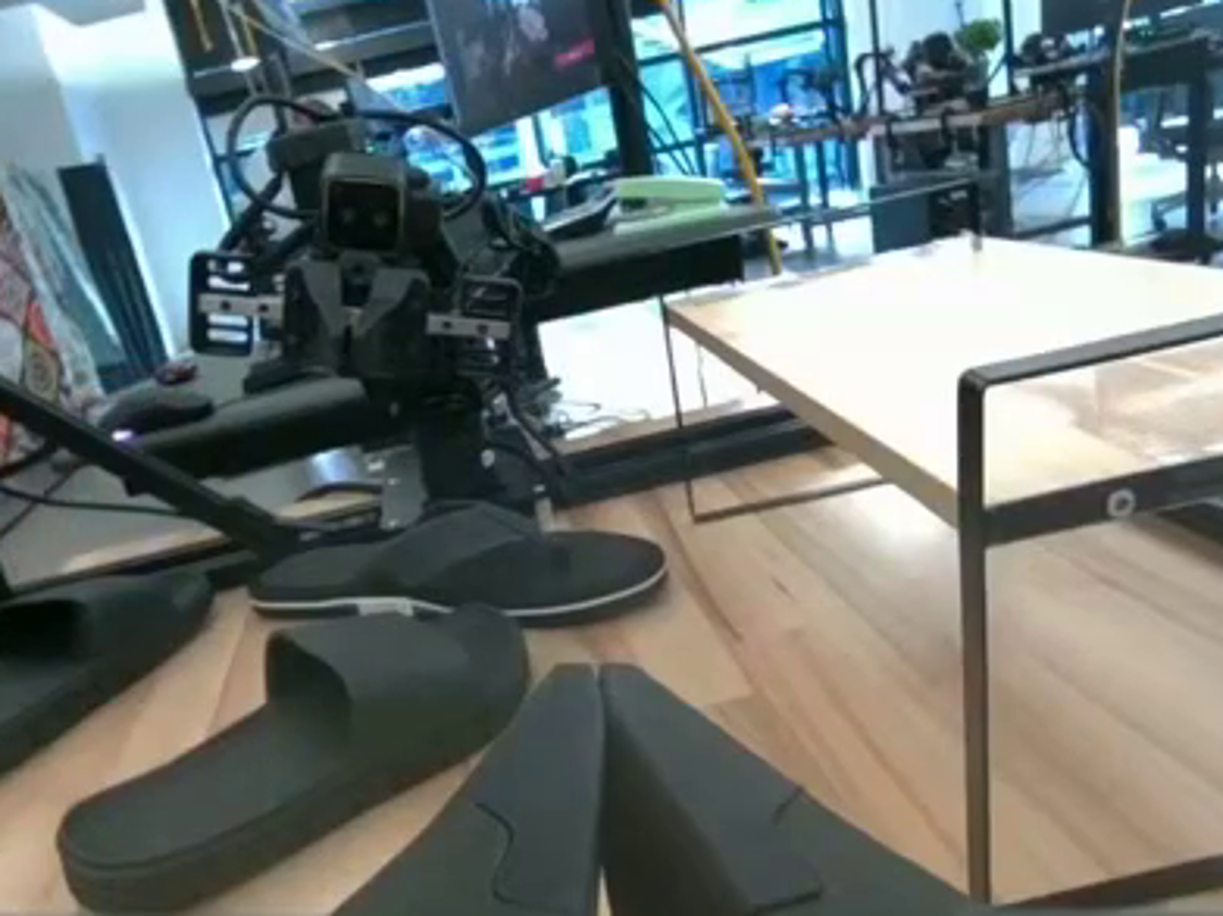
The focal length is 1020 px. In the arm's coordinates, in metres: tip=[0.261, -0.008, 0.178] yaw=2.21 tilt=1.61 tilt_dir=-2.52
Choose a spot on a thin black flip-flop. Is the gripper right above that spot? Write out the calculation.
Thin black flip-flop: pixel (398, 689)
Going straight down, the gripper lands: below the image
Error right in the image ≈ -0.097 m
Error up in the image ≈ 0.302 m
Image right, in the arm's axes = (cos(yaw), sin(yaw)) = (cos(2.21), sin(2.21)) = (-0.597, 0.803)
Image up, in the arm's axes = (-sin(yaw), cos(yaw)) = (-0.803, -0.597)
Move = error right × image right + error up × image up = -0.097 × (-0.597, 0.803) + 0.302 × (-0.803, -0.597) = (-0.185, -0.258) m
Target = tip + move = (0.261, -0.008) + (-0.185, -0.258) = (0.076, -0.266) m
Distance to move = √((-0.185)² + (-0.258)²) = 0.317 m
Lined up (within 0.02 m)? 0.317 ≥ 0.02, so no
